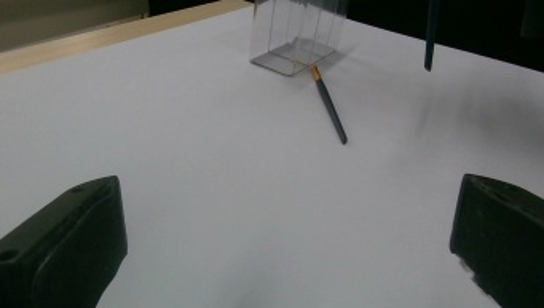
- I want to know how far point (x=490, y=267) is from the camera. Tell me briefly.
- Maybe 7.9 centimeters.
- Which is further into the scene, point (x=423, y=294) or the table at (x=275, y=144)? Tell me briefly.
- Probably the table at (x=275, y=144).
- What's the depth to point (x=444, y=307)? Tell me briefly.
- Point (x=444, y=307) sits about 18.8 centimeters away.
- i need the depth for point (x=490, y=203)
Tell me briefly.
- About 8.0 centimeters.
